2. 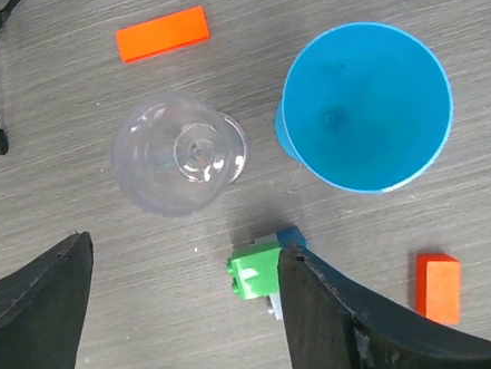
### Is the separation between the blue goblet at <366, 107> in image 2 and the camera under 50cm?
yes

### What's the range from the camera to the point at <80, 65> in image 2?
~40.8cm

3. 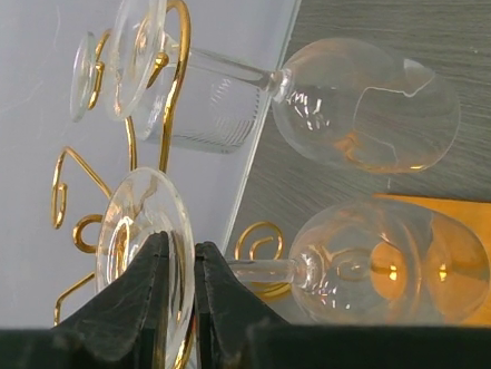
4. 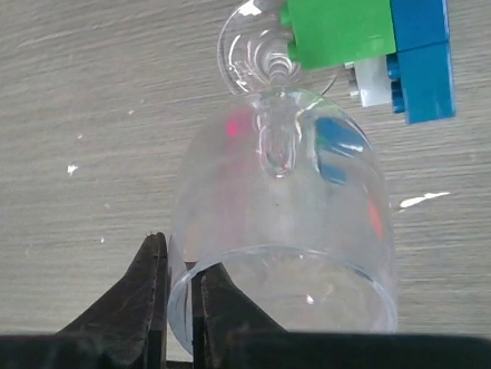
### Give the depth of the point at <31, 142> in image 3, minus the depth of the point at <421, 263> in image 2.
21.3cm

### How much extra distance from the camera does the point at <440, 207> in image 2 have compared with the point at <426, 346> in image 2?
~34.8cm

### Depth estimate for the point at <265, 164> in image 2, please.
~41.5cm

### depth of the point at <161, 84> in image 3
~19.5cm

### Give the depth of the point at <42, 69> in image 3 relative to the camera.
~60.4cm

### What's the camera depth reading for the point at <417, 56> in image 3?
~50.6cm

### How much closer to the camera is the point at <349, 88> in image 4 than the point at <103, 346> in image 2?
15.1cm

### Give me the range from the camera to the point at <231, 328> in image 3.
~7.8cm

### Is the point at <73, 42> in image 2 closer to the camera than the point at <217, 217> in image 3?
yes

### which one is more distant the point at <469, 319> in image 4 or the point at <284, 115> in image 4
the point at <469, 319> in image 4

